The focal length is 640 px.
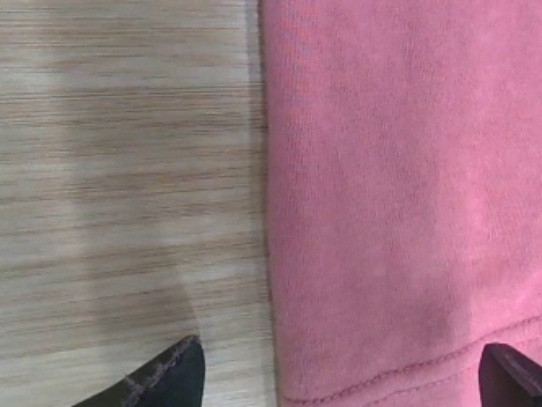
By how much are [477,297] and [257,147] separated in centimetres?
7.1

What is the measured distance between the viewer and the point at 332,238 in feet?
0.491

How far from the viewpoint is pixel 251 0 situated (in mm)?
131

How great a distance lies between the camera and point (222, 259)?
14.7 centimetres

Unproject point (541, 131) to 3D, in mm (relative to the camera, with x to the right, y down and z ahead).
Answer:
(66, -18, 152)

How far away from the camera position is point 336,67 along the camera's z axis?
0.138 m

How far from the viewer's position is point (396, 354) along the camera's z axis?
16.1cm

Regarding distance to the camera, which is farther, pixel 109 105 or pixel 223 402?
pixel 223 402

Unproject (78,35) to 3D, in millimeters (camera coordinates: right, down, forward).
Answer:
(-35, -30, 127)

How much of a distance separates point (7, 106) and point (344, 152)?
0.067 m

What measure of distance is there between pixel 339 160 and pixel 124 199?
0.047 m

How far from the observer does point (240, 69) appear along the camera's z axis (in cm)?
13.5

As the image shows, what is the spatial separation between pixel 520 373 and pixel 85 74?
10.0 centimetres

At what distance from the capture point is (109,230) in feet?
0.458

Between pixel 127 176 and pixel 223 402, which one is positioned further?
pixel 223 402

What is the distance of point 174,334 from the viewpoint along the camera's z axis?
150 millimetres

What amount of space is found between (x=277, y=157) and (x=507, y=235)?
0.211 ft

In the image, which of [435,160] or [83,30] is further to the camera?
[435,160]

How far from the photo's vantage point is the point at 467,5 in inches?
5.52

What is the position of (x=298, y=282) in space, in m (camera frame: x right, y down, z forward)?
(0.007, 0.019, 0.150)
